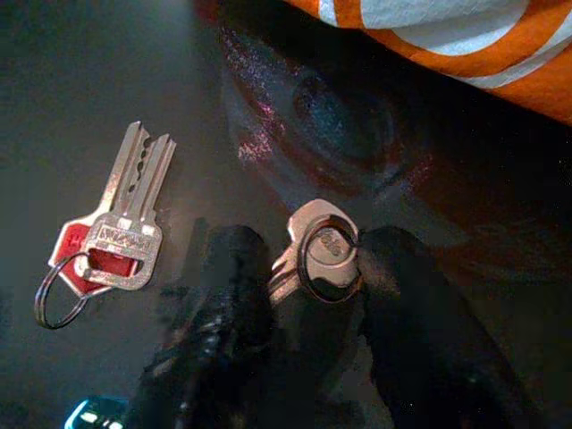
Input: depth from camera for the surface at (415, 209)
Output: 136 millimeters.
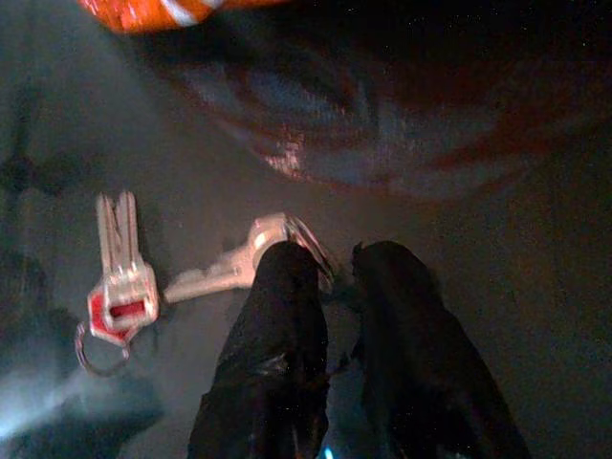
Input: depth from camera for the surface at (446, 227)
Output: 125 millimeters.
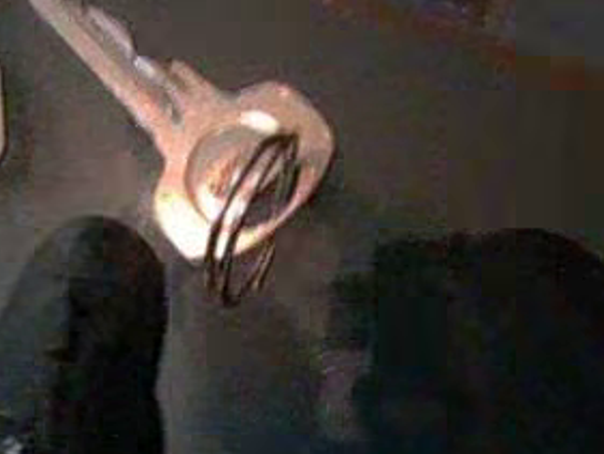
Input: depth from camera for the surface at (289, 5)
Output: 139 millimeters.
